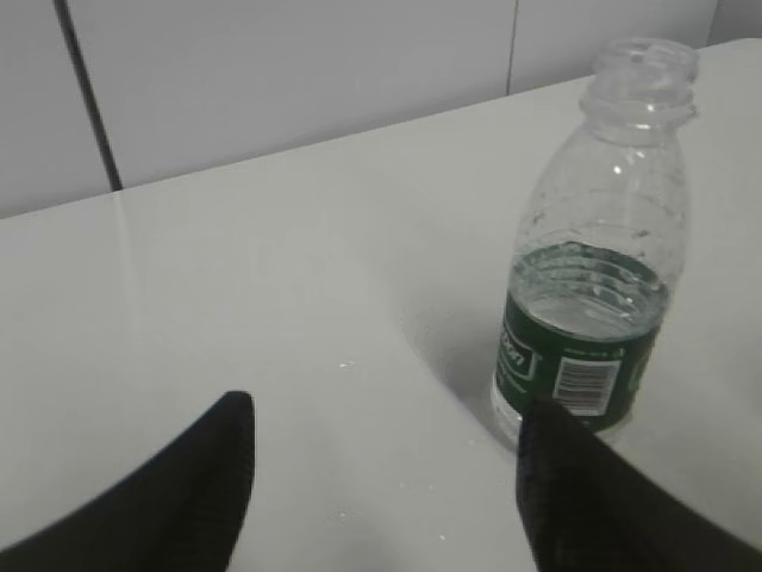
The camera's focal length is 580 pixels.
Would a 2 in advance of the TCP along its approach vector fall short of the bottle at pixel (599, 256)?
yes
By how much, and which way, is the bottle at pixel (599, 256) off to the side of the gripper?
Just about 0.073 m to the right.
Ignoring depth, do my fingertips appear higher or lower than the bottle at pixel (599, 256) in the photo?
The fingertips are lower in the photo.
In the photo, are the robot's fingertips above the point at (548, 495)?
Yes.
